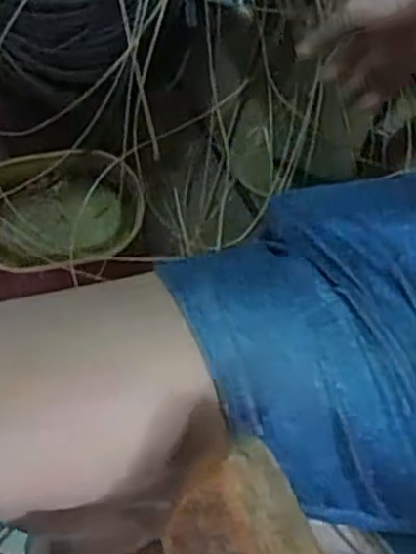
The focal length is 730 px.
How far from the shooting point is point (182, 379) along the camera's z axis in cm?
35.4

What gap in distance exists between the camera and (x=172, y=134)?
0.831 meters

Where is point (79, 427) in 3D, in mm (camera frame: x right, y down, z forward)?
(-60, 69, 341)

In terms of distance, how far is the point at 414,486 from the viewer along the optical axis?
1.368 feet

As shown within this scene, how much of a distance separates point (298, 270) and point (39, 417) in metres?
0.153

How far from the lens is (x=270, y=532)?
0.314m

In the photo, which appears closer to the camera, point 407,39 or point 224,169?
point 407,39

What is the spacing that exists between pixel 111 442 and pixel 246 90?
0.591m

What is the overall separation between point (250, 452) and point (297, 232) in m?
0.137

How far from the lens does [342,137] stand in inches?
31.25

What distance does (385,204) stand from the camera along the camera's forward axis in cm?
42.6

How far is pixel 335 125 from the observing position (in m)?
0.787

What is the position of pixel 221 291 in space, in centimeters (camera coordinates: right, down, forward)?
(0.6, 0.7, 38.0)

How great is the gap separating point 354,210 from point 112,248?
16.54 inches

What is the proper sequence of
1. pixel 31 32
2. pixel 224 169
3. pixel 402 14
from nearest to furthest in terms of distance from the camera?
pixel 402 14 < pixel 31 32 < pixel 224 169

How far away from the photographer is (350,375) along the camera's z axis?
0.380 meters

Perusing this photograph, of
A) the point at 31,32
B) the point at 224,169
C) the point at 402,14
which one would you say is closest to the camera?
the point at 402,14

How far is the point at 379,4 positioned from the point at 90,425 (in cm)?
41.1

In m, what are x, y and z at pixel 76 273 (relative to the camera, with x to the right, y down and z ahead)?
(-0.138, -0.004, 0.759)

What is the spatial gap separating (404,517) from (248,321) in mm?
156

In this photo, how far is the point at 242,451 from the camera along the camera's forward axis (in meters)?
0.329
